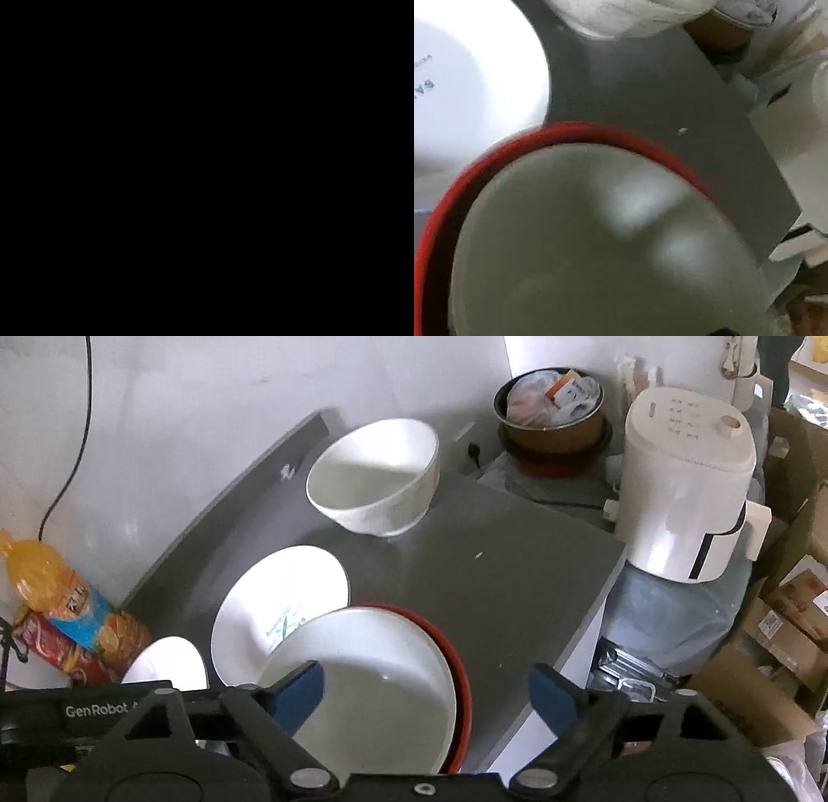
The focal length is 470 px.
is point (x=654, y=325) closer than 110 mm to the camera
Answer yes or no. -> no
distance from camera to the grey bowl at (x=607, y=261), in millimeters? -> 202 mm
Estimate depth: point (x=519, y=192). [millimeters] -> 170 mm
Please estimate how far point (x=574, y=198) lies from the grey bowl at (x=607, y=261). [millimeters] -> 34 mm
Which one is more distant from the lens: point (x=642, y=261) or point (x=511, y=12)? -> point (x=511, y=12)
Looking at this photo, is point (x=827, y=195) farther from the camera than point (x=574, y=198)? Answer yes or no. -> yes
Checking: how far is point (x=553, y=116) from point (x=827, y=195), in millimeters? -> 430 mm
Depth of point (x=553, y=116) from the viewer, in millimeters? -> 299 mm
